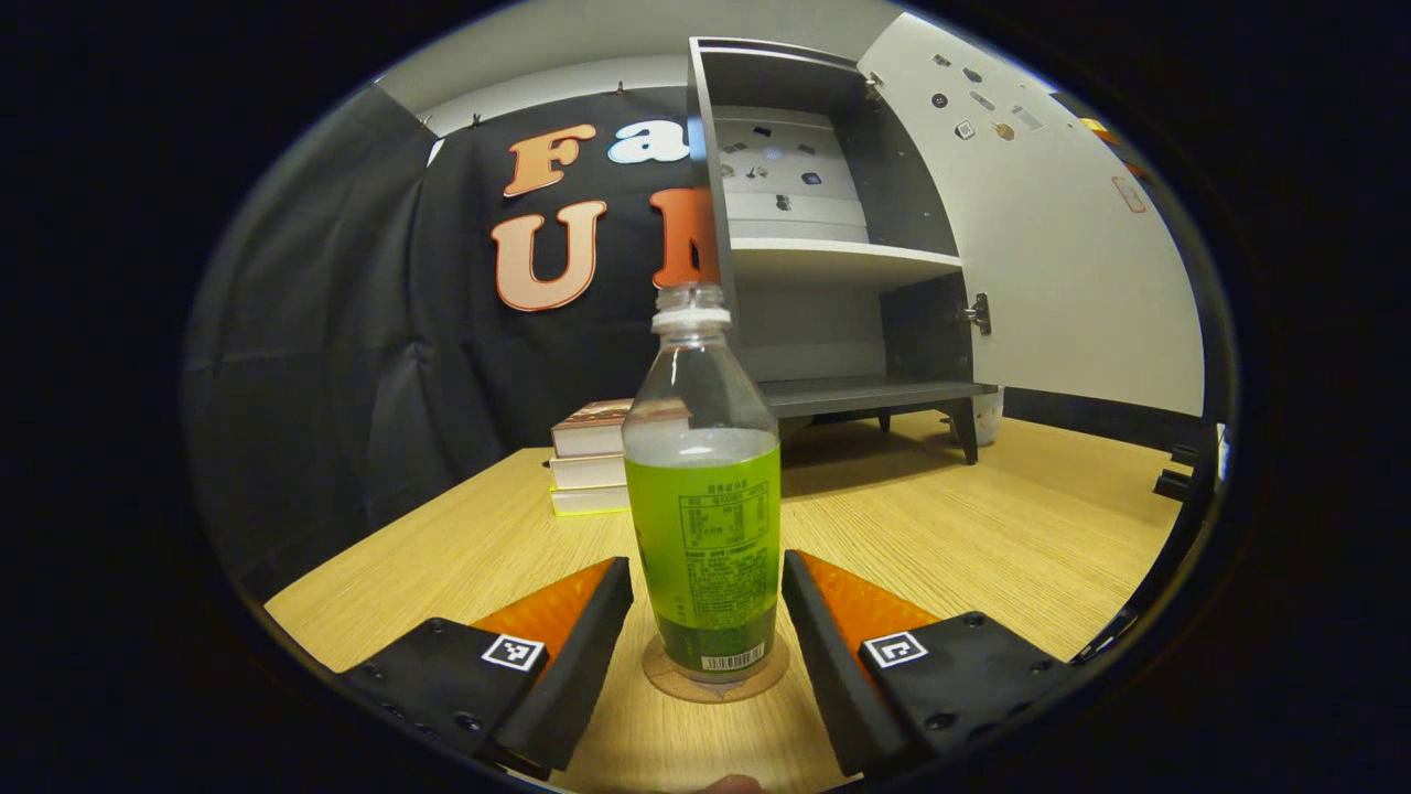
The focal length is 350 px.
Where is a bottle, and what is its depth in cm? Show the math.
Location: (698, 426)
Edge pixels: (629, 490), (779, 475)
Apparent span = √((779 - 629)² + (490 - 475)²) = 151 px
True span ≈ 5.2 cm
Depth = focal length · true span / apparent span = 350 · 5.2 / 151 = 12.1 cm
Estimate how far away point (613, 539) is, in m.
0.33
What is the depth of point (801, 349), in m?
0.61
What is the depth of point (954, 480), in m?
0.37
